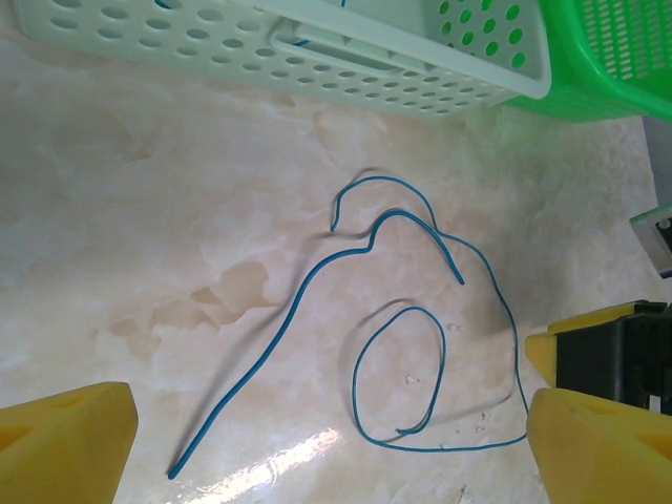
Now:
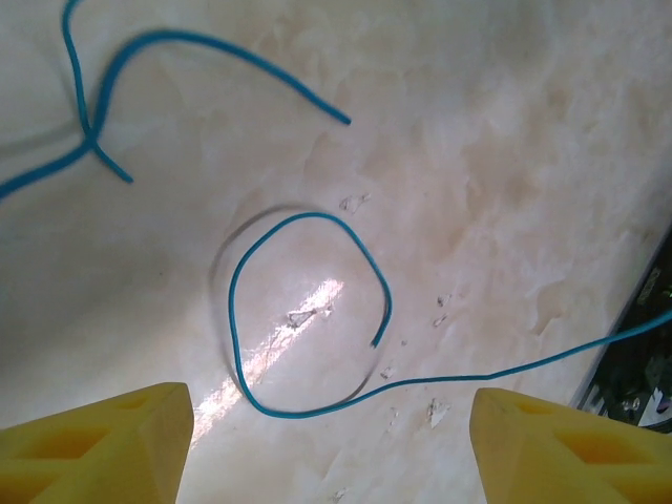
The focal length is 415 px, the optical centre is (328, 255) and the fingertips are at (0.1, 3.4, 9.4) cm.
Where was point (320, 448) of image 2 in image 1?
[396, 473]
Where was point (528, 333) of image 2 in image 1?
[533, 477]
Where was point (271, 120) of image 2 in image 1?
[430, 267]
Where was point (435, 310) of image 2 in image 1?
[479, 420]
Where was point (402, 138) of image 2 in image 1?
[485, 304]
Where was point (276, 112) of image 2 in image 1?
[433, 264]
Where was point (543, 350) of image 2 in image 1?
[541, 496]
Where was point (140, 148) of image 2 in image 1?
[377, 257]
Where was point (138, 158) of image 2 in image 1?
[375, 261]
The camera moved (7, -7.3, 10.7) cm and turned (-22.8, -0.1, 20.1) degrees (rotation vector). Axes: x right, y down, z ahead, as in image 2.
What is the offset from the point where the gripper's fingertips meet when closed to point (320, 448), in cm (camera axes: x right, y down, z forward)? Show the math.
Match in image 1: (396, 473)
Lens distortion: small
Without the rotation = (396, 473) rotated by (22.8, 0.1, -20.1) degrees = (426, 262)
Parallax in y = 262 - 448 = -186 px
Pixels from centre = 262 - 255 = 7 px
Depth = (focal length · move down - pixels from centre · move ahead) / parallax = (415 · (-7.3) - 7 · 10.7) / (-186) = (-3029.5 - 74.9) / (-186) = -3104.4 / (-186) = 16.7 cm
Right of the camera = (x - centre x) · depth / focal length = (320 - 328) · 16.7 / 415 = -0.3 cm
Down from the camera = (y - centre y) · depth / focal length = (448 - 255) · 16.7 / 415 = 7.8 cm
From the fingertips = (right, down, depth) - fingertips = (-0.3, 7.8, 16.7) - (0.1, 3.4, 9.4) = (-0.4, 4.4, 7.3) cm
Would the fingertips close on that exact spot? no
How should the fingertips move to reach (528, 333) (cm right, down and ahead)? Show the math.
Match in image 1: (533, 477)
Lens distortion: small
Without the rotation = (533, 477) rotated by (22.8, 0.1, -20.1) degrees = (547, 223)
Parallax in y = 223 - 333 = -110 px
Pixels from centre = 223 - 255 = -32 px
Depth = (focal length · move down - pixels from centre · move ahead) / parallax = (415 · (-7.3) - (-32) · 10.7) / (-110) = (-3029.5 - (-342.4)) / (-110) = -2687.1 / (-110) = 24.4 cm
Right of the camera = (x - centre x) · depth / focal length = (528 - 328) · 24.4 / 415 = 11.8 cm
Down from the camera = (y - centre y) · depth / focal length = (333 - 255) · 24.4 / 415 = 4.6 cm
From the fingertips = (right, down, depth) - fingertips = (11.8, 4.6, 24.4) - (0.1, 3.4, 9.4) = (11.7, 1.2, 15.0) cm
Would the fingertips close on that exact spot? no
